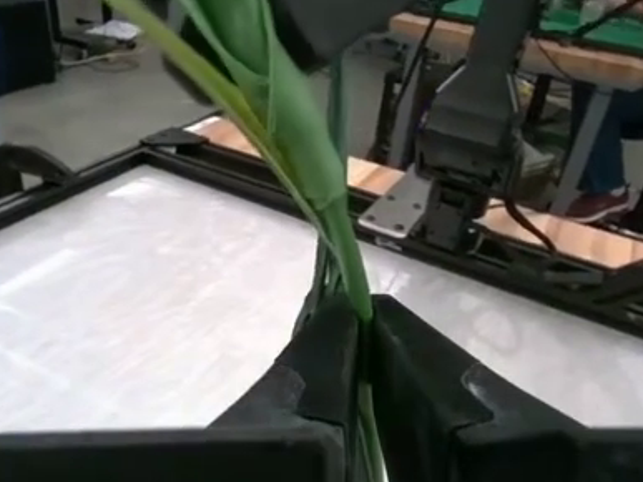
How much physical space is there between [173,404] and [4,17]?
3.212m

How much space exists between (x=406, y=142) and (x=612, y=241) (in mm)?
1427

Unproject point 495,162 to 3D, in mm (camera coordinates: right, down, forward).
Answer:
(146, -66, 450)

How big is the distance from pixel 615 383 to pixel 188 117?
2.897 m

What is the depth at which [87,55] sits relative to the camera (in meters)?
3.644

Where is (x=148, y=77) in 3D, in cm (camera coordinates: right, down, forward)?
(-114.3, -108.3, 351.1)

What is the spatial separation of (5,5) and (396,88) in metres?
2.126

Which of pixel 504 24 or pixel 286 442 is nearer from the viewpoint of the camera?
pixel 286 442

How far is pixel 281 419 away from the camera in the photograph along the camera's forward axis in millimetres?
61

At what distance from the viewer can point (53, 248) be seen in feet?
1.556

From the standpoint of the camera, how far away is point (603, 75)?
154.1cm

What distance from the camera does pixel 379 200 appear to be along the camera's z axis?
57.5 cm

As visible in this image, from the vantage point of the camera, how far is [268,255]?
0.500 metres

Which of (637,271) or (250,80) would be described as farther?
(637,271)

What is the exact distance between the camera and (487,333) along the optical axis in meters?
0.441

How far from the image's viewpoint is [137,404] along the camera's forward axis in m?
0.345

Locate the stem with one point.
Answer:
[333, 240]

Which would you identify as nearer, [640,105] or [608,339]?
[608,339]
